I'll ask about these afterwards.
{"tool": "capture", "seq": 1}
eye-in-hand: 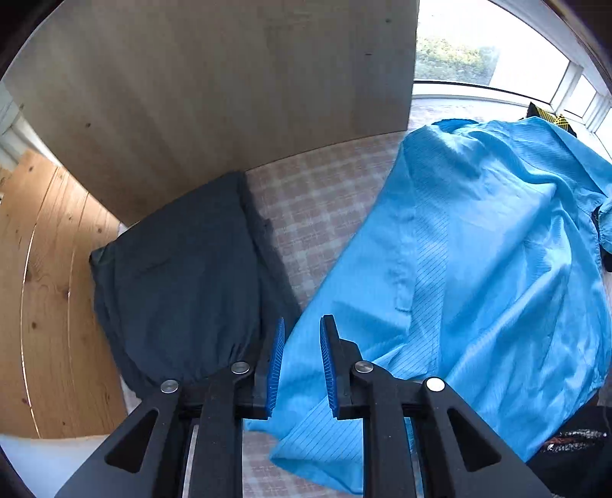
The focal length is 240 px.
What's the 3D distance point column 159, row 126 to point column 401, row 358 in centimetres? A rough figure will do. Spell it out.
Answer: Forty-two centimetres
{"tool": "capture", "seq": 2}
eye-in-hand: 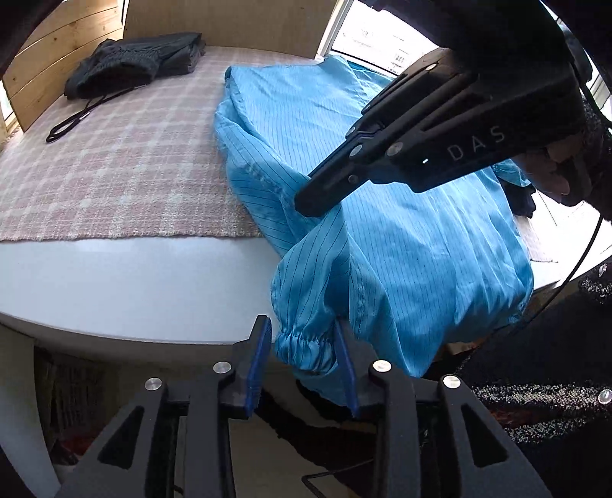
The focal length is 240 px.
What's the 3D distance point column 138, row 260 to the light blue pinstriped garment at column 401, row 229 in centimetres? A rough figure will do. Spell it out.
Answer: Twenty-two centimetres
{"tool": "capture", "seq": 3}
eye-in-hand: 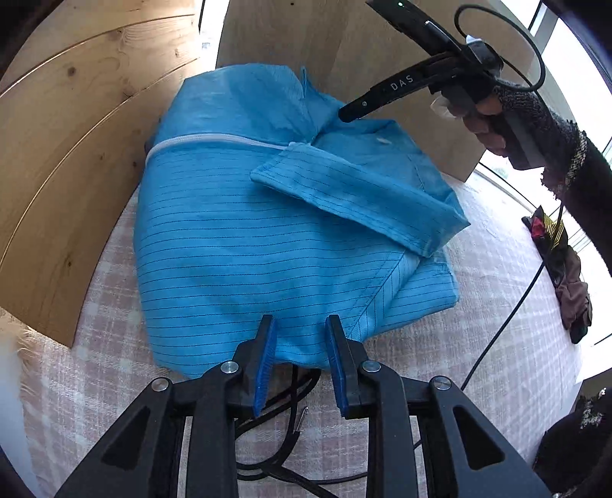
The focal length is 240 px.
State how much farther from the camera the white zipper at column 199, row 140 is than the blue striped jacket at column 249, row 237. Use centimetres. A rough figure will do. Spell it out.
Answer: Three centimetres
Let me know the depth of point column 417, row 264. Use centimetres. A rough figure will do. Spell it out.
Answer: Fifteen centimetres
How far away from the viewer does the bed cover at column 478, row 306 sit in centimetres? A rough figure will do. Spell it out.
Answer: Twenty-eight centimetres
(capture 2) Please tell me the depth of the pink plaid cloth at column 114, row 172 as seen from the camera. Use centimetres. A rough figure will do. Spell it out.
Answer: Fifteen centimetres
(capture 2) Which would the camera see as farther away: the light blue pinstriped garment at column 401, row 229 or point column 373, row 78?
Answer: Point column 373, row 78
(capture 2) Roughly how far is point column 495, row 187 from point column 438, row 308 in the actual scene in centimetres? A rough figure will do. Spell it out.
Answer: Forty-two centimetres
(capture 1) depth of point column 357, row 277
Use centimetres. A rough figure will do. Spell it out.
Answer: Twenty-three centimetres
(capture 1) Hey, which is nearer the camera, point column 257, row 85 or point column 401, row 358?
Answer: Point column 401, row 358
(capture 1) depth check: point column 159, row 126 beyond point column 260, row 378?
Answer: Yes
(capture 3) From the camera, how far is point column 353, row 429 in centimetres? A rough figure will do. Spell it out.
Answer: Sixteen centimetres
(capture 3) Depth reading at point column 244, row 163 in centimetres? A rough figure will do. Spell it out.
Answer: Seventeen centimetres
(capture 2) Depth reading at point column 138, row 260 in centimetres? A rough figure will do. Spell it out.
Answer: Fourteen centimetres
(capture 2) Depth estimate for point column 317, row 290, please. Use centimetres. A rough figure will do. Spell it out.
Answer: Eleven centimetres
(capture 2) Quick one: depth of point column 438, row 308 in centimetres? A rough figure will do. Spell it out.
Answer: Nineteen centimetres
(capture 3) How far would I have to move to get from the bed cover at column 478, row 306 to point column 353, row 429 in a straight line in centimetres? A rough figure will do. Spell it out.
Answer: Twenty-six centimetres
